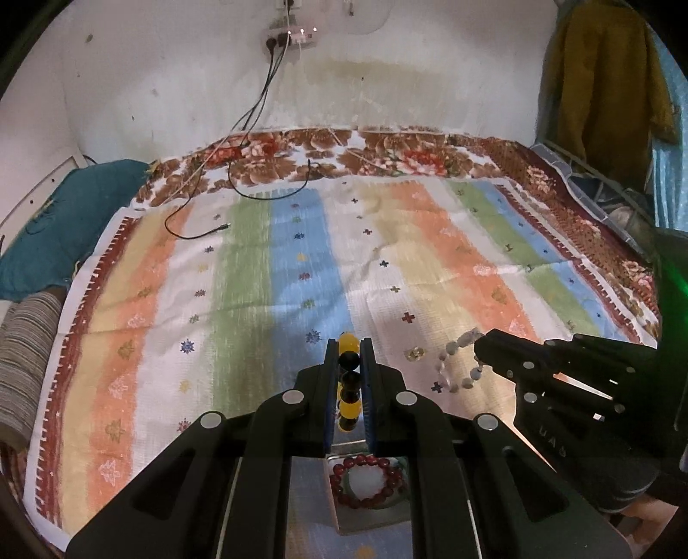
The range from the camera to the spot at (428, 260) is 0.472m.
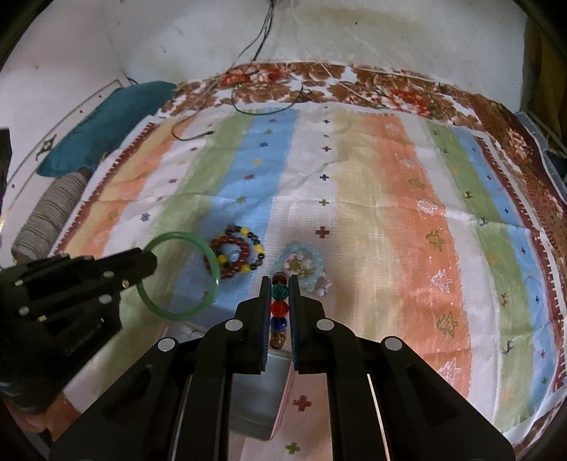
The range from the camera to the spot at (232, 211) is 0.357m.
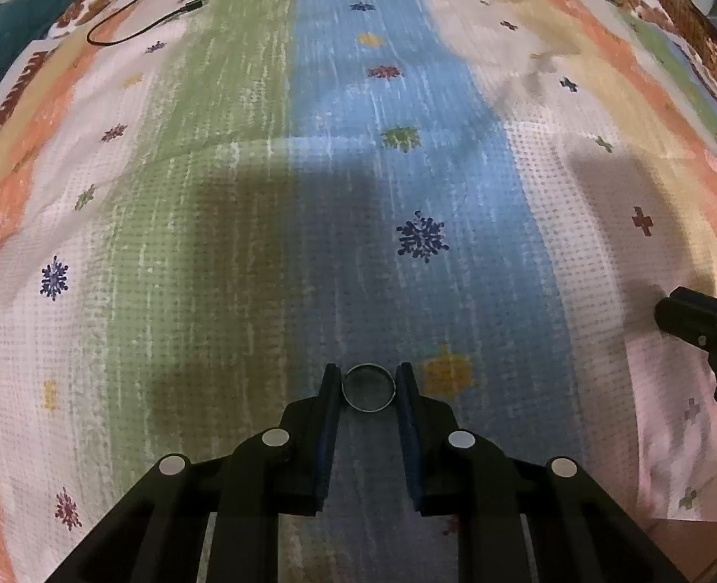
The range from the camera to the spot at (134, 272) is 0.130m.
